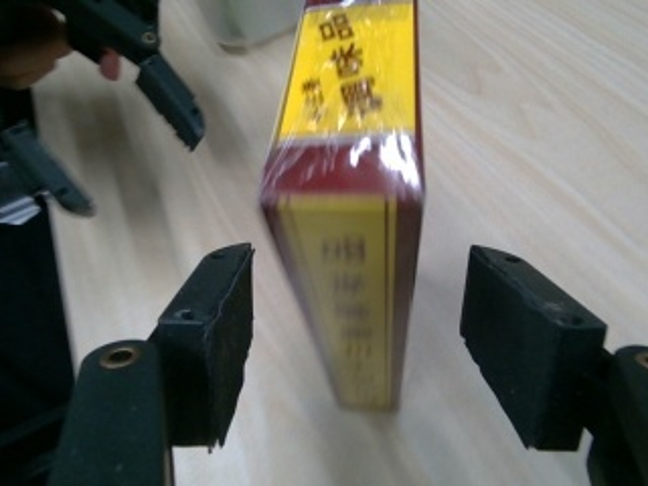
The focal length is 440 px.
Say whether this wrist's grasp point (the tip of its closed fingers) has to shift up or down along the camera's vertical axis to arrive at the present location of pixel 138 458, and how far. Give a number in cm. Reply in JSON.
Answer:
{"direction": "down", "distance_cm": 1.8}

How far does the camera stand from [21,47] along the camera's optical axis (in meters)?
0.20

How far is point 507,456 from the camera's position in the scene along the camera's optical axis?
14.6cm

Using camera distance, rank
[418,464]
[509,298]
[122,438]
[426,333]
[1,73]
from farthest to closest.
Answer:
1. [1,73]
2. [426,333]
3. [418,464]
4. [509,298]
5. [122,438]

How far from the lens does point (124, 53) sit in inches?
7.50

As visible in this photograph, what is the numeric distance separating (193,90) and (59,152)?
0.09 metres

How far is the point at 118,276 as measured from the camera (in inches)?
8.10

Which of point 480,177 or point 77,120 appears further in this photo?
point 77,120

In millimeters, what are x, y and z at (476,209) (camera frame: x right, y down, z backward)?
(69, -15, -201)

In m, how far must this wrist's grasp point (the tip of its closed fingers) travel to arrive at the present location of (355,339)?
0.02

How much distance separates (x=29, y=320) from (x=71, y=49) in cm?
17.1

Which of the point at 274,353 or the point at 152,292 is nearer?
the point at 274,353

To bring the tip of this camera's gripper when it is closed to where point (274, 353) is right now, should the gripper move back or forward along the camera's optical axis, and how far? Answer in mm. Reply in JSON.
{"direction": "forward", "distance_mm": 63}

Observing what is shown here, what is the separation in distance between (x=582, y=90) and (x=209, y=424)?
0.25m

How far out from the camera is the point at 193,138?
20.0 centimetres

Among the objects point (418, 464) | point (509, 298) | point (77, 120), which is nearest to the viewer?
point (509, 298)

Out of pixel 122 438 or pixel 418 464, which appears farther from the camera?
pixel 418 464

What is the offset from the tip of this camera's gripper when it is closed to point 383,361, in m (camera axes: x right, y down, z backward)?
(0.010, 0.027, -0.011)

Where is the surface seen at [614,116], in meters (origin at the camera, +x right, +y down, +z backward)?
(0.145, -0.063, -0.221)

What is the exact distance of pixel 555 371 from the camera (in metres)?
0.07

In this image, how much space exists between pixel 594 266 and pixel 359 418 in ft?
0.37

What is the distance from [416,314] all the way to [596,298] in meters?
0.07

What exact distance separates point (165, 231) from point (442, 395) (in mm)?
148

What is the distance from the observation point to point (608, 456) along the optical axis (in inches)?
2.62

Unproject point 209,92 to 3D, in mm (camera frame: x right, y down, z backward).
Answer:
(-72, -95, -275)

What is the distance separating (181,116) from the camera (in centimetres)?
19.5

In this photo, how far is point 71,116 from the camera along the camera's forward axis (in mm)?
280
